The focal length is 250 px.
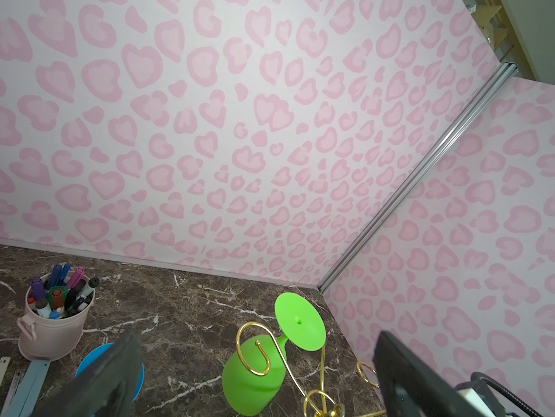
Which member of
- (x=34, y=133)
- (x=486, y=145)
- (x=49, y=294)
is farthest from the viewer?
(x=486, y=145)

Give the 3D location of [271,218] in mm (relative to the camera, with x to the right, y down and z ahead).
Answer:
(-24, 29, 807)

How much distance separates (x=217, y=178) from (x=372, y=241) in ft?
2.26

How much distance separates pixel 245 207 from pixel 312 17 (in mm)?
471

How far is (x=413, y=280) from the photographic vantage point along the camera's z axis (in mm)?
884

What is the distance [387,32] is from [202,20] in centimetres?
45.1

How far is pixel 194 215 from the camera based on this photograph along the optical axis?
685 millimetres

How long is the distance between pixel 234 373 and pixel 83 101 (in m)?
0.53

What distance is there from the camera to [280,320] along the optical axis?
0.30 meters

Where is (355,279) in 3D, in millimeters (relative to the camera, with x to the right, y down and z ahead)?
(315, 272, 1049)

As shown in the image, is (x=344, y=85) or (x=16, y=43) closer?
(x=16, y=43)

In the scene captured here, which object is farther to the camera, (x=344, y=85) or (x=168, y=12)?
(x=344, y=85)

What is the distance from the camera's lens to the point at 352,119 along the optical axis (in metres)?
0.72

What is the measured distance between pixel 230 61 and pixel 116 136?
288 millimetres

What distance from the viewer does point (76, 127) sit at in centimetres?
46.0

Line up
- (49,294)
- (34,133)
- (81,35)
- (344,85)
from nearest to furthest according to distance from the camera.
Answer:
(49,294), (81,35), (34,133), (344,85)

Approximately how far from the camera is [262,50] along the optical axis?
0.53 m

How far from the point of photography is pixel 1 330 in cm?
38.8

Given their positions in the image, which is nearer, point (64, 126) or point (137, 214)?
point (64, 126)

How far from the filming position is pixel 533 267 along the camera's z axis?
26.92 inches

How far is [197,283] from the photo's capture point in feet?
2.37

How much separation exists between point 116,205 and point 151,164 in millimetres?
135

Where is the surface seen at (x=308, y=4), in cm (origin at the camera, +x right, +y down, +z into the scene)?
(6.4, -40.5, 52.2)
